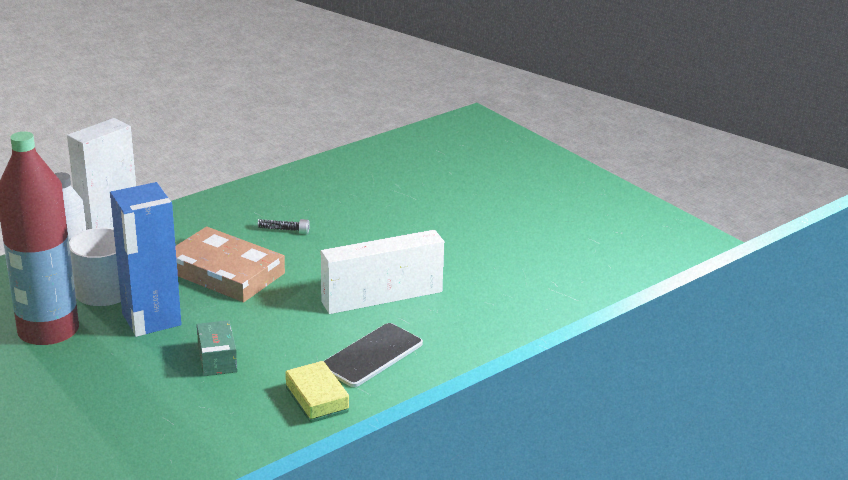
distance camera to the box at (227, 264) (feet) ... 7
camera range to the phone at (372, 354) (feet) ... 6
the sponge at (317, 391) z-depth (feet) ... 6
deeper object, the spot at pixel (133, 331) vs the spot at pixel (372, 129) ... spot at pixel (372, 129)
distance from camera to the mug at (95, 267) (feet) ... 6
